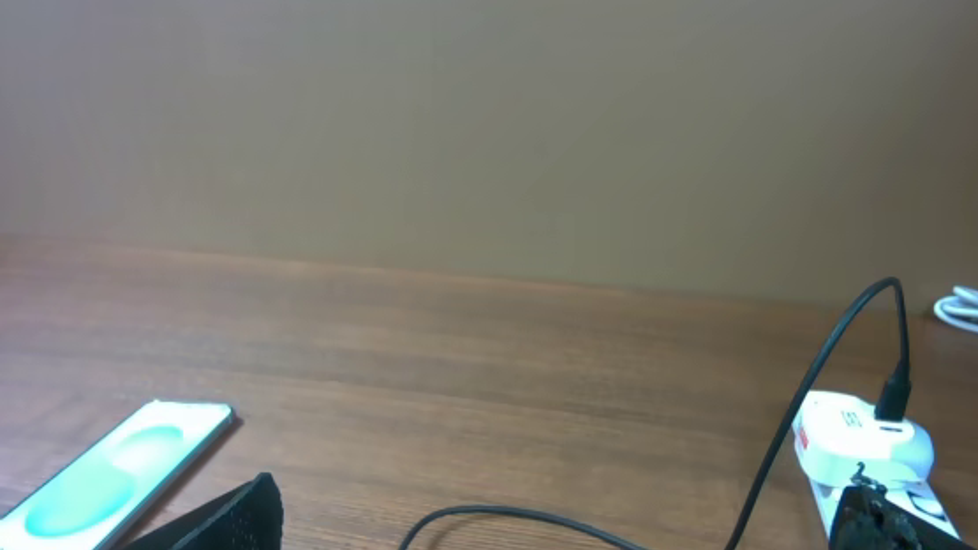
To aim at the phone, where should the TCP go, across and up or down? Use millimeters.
left 269 and down 166
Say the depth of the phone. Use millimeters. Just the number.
307
